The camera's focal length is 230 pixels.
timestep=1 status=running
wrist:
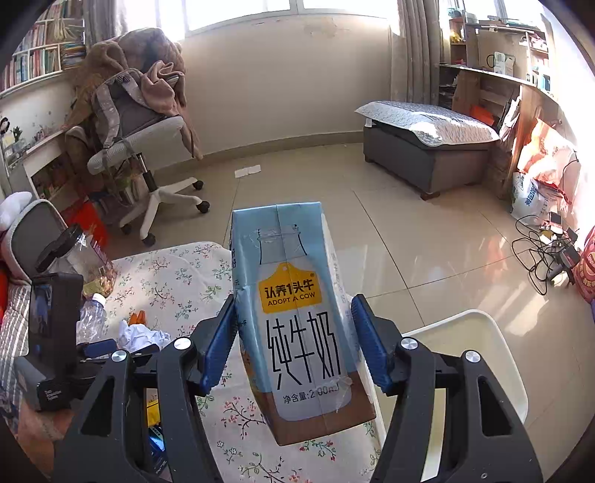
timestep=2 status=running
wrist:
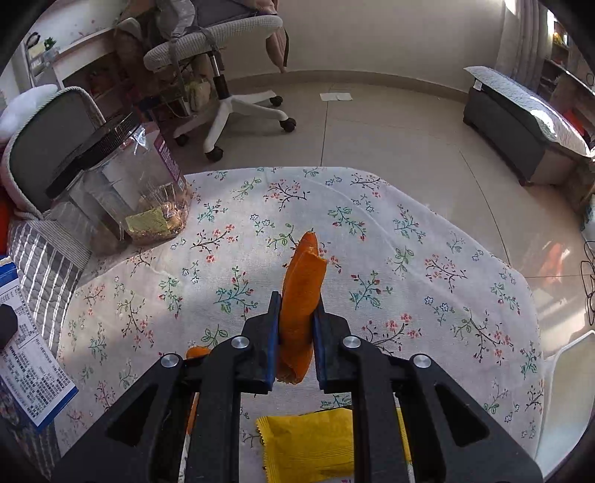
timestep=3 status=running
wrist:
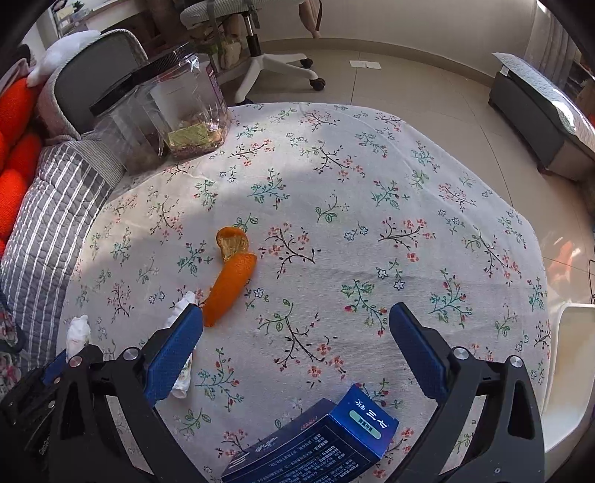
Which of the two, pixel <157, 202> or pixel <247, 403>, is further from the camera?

pixel <157, 202>

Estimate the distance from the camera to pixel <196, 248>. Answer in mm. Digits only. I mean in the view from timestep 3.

224

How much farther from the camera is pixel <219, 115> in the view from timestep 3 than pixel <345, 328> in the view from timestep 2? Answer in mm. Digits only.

196

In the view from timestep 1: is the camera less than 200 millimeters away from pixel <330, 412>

yes

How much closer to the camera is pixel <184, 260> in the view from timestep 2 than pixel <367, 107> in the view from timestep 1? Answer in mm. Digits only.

842

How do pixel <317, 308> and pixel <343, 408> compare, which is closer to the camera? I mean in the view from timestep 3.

pixel <343, 408>

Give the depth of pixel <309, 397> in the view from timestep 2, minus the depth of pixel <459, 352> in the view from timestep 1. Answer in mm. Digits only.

-93

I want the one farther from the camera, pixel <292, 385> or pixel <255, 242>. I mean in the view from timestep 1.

pixel <255, 242>

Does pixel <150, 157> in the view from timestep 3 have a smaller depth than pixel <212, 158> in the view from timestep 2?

yes

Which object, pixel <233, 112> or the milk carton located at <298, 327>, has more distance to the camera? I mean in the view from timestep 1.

pixel <233, 112>

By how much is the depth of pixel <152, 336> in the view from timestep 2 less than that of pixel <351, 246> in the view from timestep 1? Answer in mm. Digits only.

584

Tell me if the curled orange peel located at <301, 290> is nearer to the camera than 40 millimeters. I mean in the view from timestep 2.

no

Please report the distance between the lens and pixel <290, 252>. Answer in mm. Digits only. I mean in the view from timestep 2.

236

